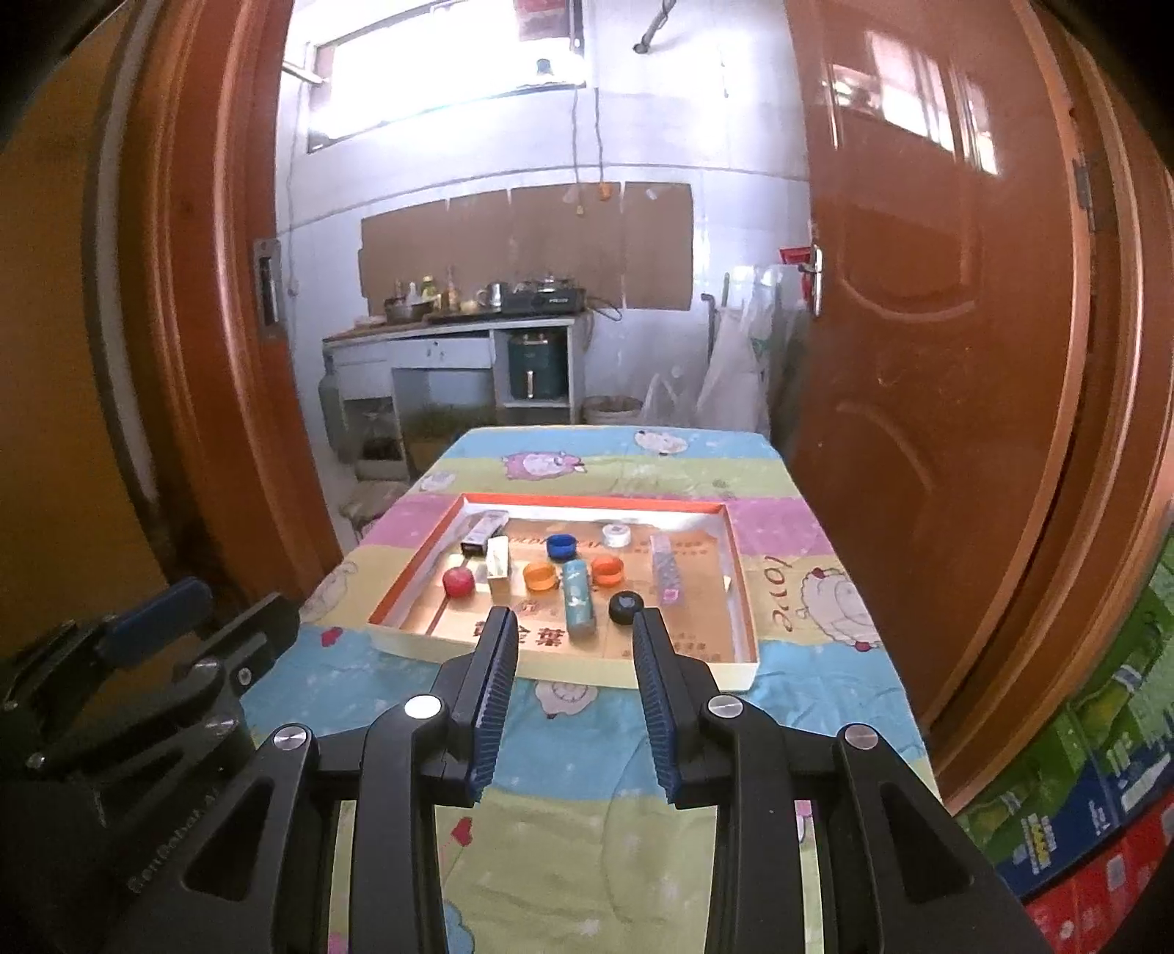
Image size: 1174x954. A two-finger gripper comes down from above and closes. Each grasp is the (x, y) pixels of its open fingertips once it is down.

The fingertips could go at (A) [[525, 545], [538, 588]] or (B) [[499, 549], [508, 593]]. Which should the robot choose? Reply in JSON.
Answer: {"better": "B", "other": "misses"}

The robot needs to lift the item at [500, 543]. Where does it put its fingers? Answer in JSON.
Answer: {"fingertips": [[479, 572], [522, 570]]}

